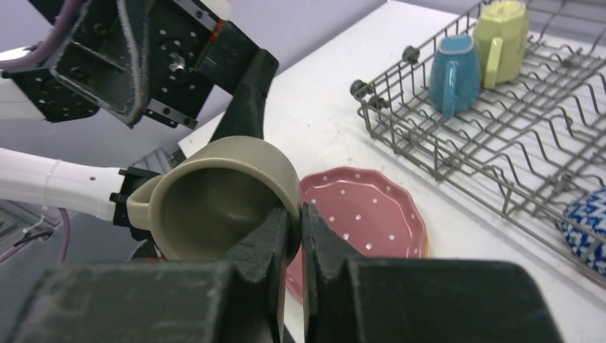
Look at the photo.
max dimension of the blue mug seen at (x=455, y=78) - 119 mm
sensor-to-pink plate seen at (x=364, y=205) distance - 421 mm
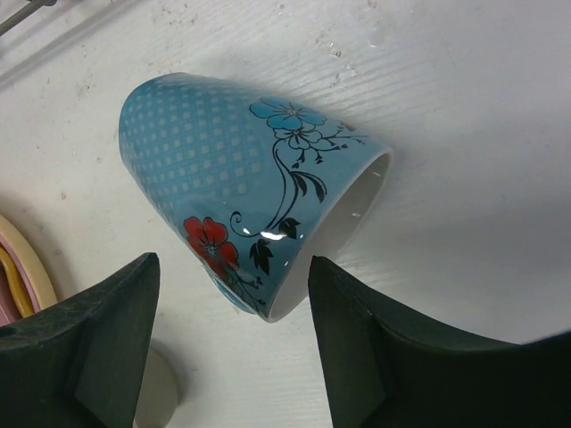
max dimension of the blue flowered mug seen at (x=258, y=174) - 120 mm
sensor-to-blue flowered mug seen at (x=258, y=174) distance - 126 mm
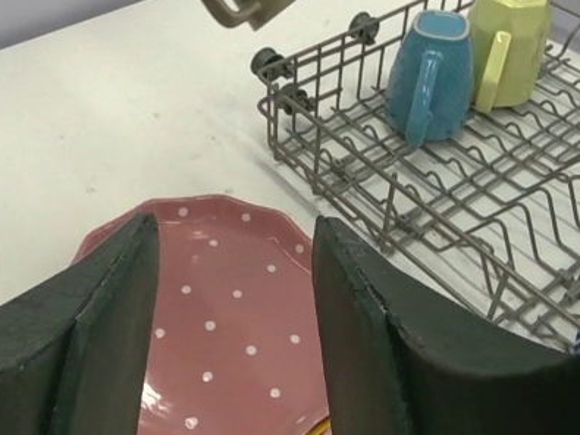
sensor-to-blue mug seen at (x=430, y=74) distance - 556 mm
